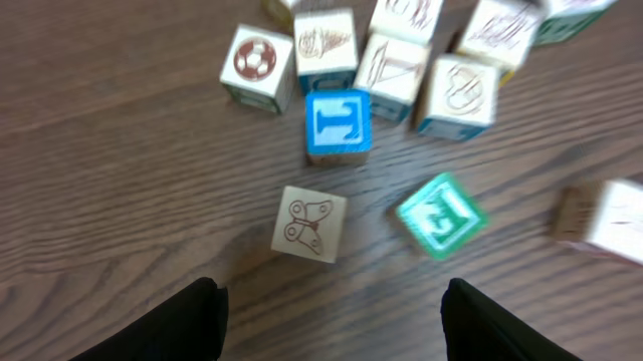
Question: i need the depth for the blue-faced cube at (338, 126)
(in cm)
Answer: 15 cm

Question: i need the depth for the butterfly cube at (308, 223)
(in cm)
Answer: 15 cm

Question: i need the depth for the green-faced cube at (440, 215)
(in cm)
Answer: 15 cm

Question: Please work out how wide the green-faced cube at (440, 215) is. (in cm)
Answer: 3 cm

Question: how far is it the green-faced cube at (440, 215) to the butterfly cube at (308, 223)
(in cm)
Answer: 6 cm

